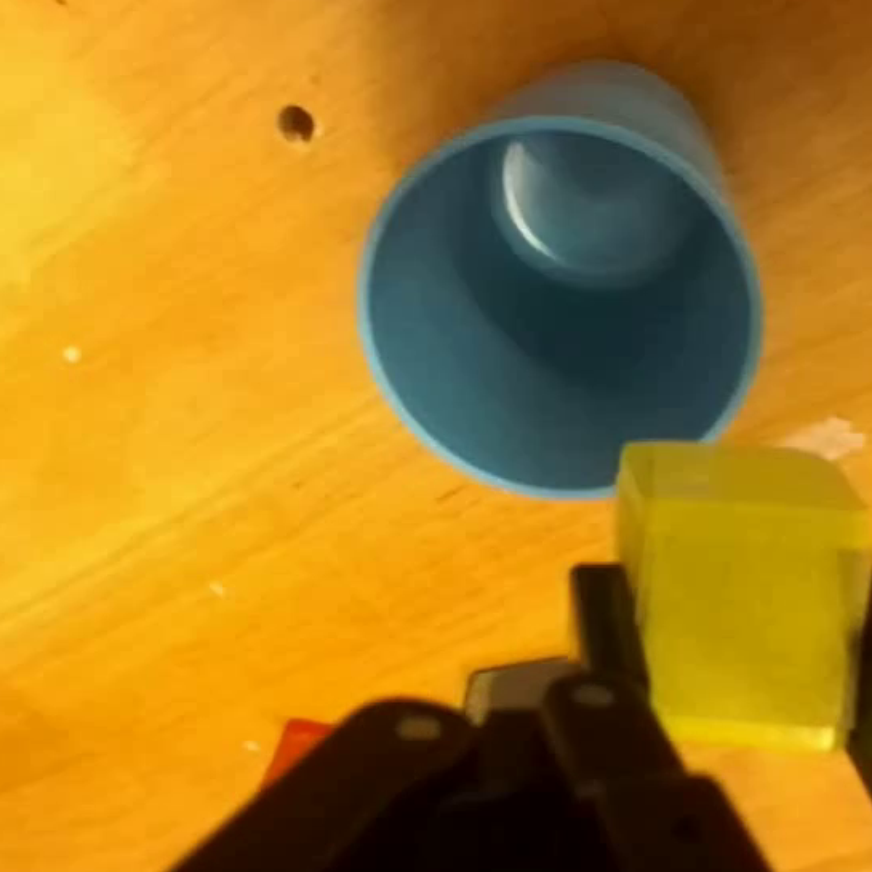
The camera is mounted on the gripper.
How wide is the yellow block where the fingers would close on it (inches)? Format: JSON
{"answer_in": 1.2}
Which has more distance from the camera: the cup or the yellow block? Format: JSON
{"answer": "cup"}
